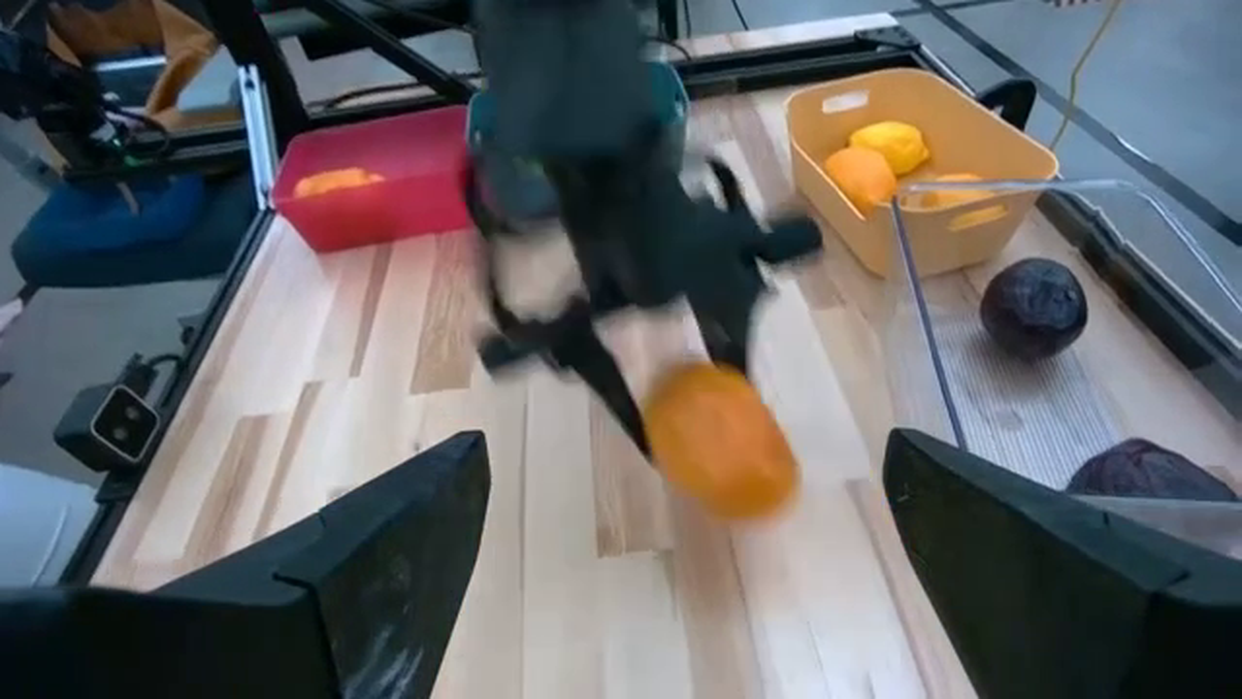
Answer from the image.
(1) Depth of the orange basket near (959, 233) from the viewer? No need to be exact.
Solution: The camera is 46 centimeters from the orange basket near (959, 233).
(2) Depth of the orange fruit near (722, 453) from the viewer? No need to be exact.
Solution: The camera is 30 centimeters from the orange fruit near (722, 453).
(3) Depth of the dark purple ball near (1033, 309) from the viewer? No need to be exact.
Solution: The camera is 40 centimeters from the dark purple ball near (1033, 309).
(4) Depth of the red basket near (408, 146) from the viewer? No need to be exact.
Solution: The camera is 66 centimeters from the red basket near (408, 146).
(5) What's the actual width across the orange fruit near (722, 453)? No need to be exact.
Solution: Approximately 6 centimeters.
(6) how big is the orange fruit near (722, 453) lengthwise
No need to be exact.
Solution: I'd say 9 centimeters.
